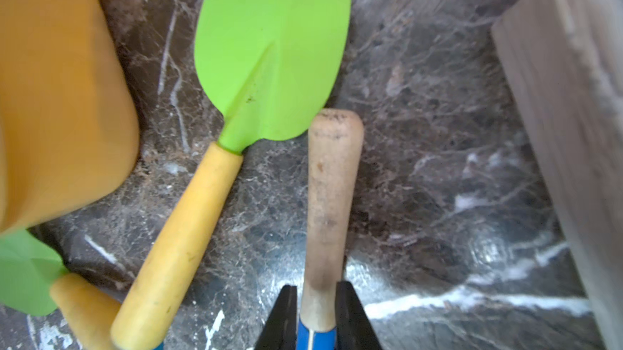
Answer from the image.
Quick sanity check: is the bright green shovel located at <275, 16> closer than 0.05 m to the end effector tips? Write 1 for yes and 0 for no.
0

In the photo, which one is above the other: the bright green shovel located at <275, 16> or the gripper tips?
the bright green shovel located at <275, 16>

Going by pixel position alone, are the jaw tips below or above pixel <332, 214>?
below

